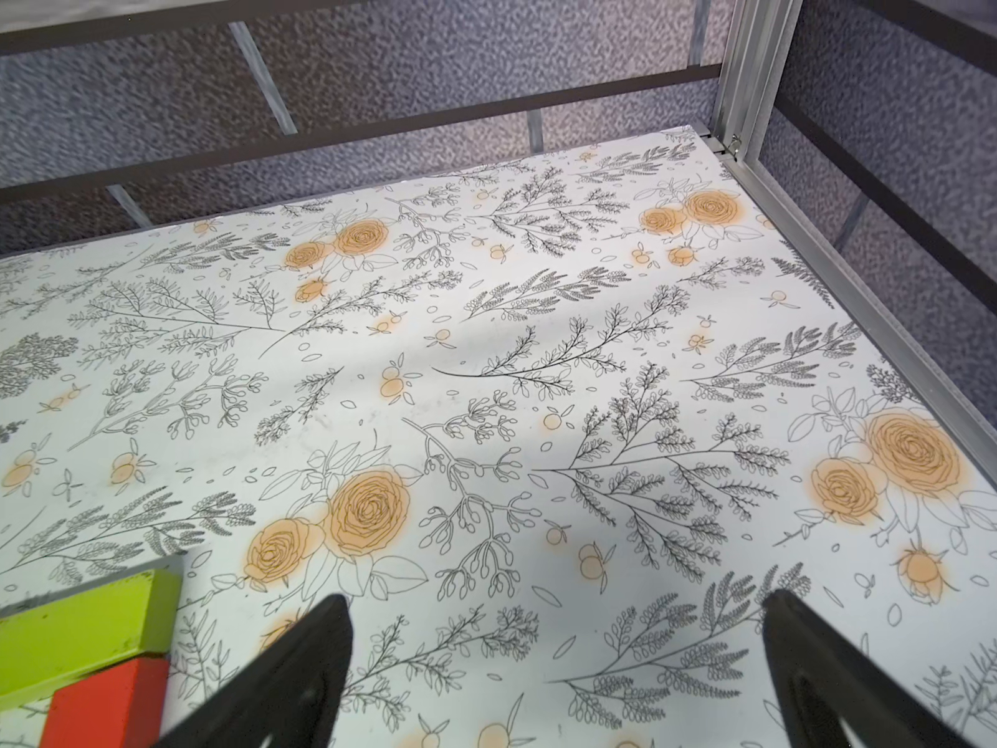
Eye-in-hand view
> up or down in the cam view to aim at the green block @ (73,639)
down
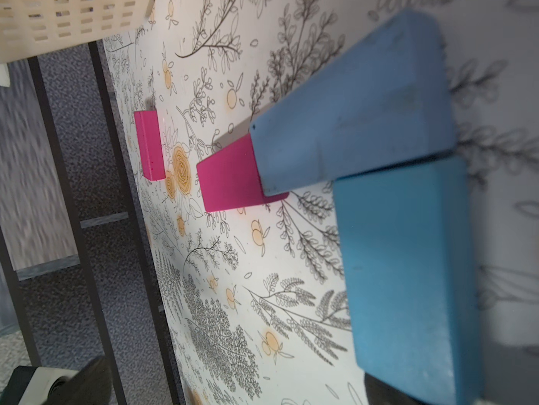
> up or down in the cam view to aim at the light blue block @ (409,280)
up
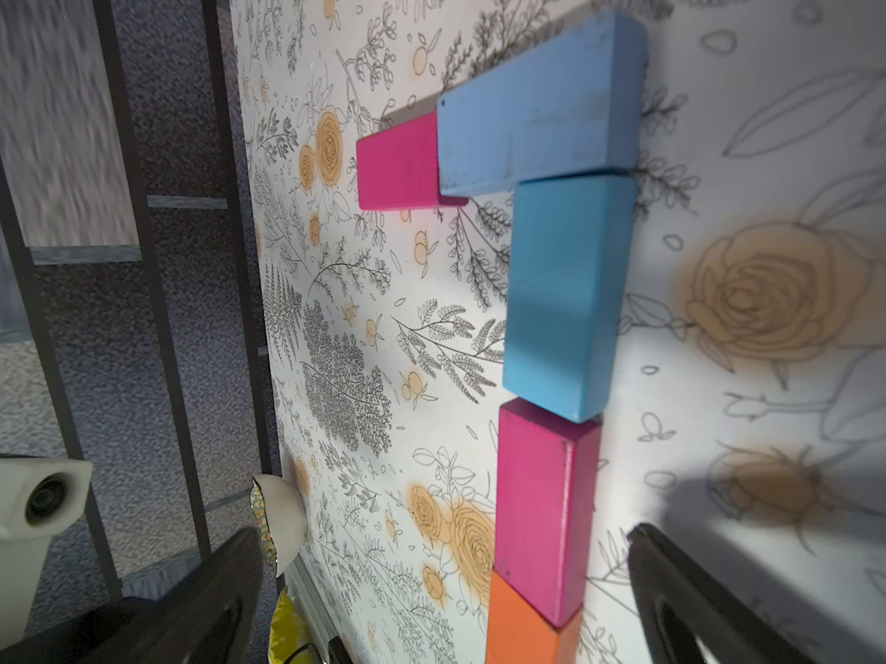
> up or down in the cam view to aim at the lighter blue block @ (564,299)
up
